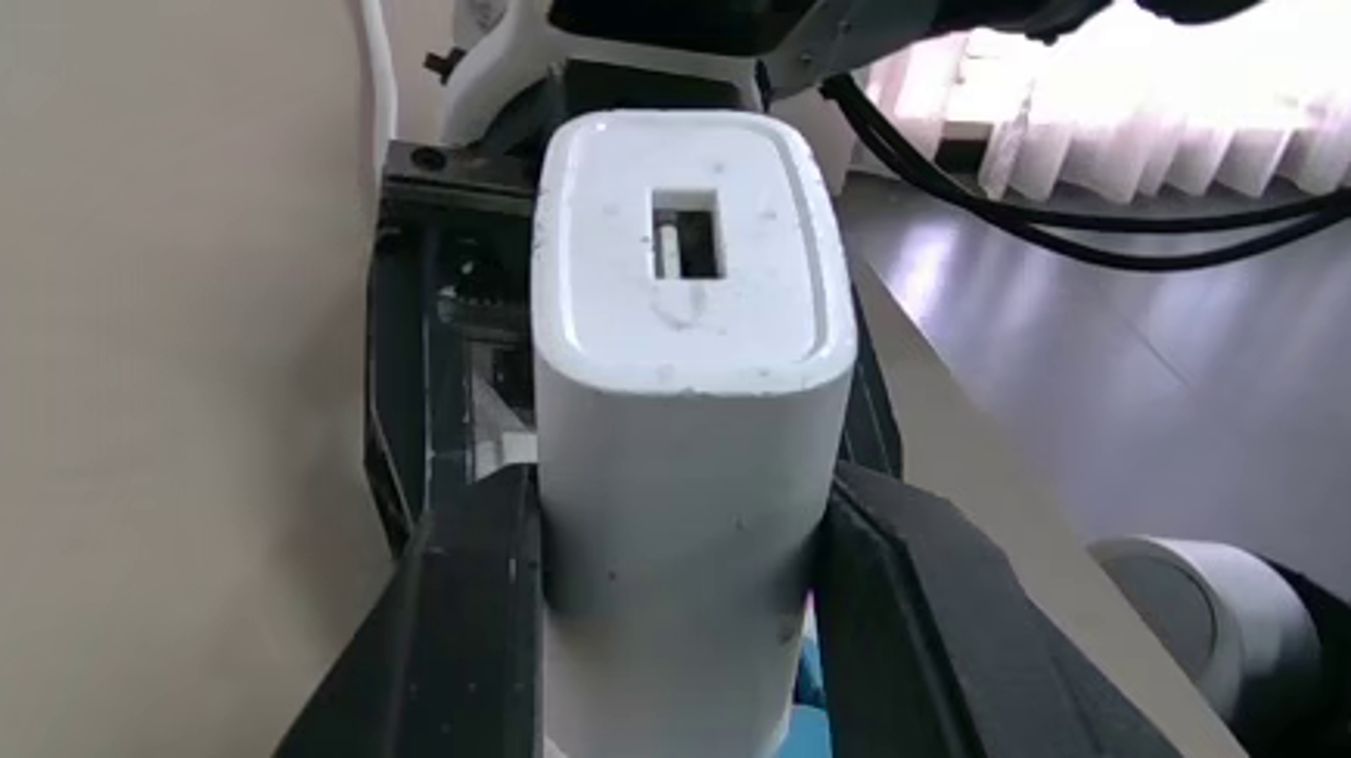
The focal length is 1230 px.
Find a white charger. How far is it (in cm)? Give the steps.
Pixel: (684, 442)
Edges: (538, 441), (840, 441)
Size in pixels = 840 - 538 = 302 px
Physical size ≈ 2.2 cm
Depth = focal length * physical size / size in pixels = 1230 * 2.2 / 302 = 9.0 cm
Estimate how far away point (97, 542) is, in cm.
19.1
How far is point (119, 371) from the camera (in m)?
0.22
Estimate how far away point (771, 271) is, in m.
0.09
